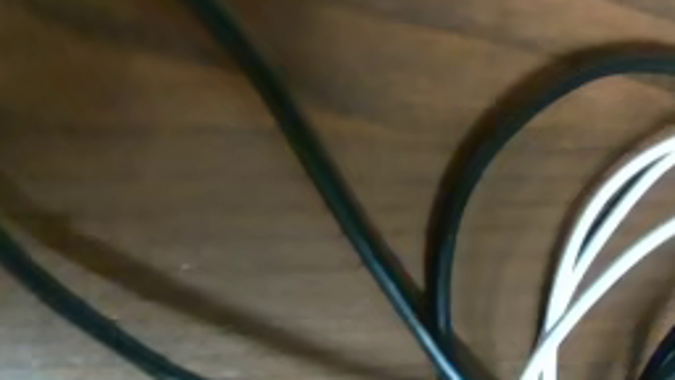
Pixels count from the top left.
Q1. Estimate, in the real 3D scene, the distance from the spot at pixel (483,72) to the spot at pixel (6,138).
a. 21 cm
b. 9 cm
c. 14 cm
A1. b.

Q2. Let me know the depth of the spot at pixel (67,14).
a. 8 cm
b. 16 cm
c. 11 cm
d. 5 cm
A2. b.

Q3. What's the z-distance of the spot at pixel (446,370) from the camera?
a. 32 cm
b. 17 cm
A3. b.

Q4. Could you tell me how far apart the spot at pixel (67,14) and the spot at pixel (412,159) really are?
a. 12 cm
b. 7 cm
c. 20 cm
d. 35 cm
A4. b.

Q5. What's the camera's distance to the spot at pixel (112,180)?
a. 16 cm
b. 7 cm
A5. a.

